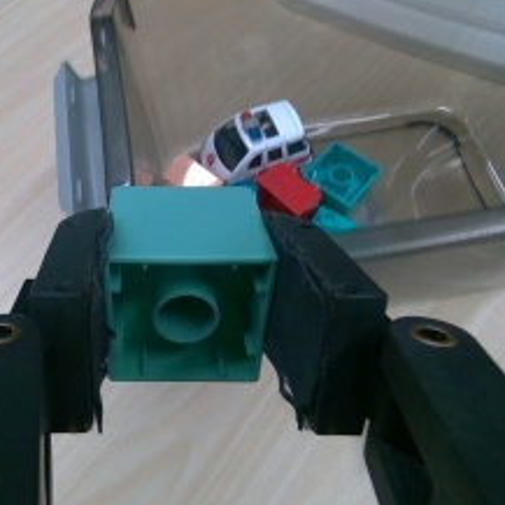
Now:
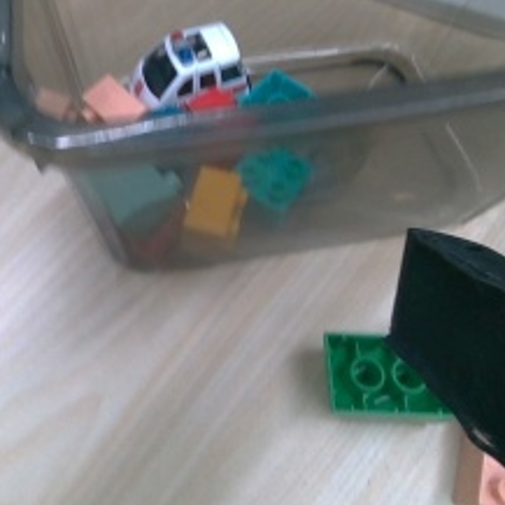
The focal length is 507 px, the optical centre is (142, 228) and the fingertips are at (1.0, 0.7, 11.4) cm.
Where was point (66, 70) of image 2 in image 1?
[151, 149]
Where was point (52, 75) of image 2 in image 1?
[143, 156]
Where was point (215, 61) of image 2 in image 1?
[282, 137]
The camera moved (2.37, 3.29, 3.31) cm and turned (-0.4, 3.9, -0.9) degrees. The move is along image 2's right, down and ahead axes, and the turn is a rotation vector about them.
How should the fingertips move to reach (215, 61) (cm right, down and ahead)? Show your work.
Same point in image 1: (282, 137)
Lens distortion: small
With the camera's turn undone = (282, 137) rotated by (0.4, -3.9, 0.9) degrees = (247, 137)
Disparity in y = 137 - 61 = 76 px
Pixels from centre = 137 - 228 = -91 px
Depth = (focal length × move down - pixels from centre × move ahead) / disparity = (507 × 3.29 - (-91) × 3.31) / 76 = (1668.03 - (-301.21)) / 76 = 1969.24 / 76 = 25.9 cm
Right of the camera = (x - centre x) × depth / focal length = (215 - 142) × 25.9 / 507 = 3.7 cm
Down from the camera = (y - centre y) × depth / focal length = (61 - 228) × 25.9 / 507 = -8.5 cm
From the fingertips = (right, down, depth) - fingertips = (3.7, -8.5, 25.9) - (1.0, 0.7, 11.4) = (2.7, -9.2, 14.5) cm
Between the fingers? no
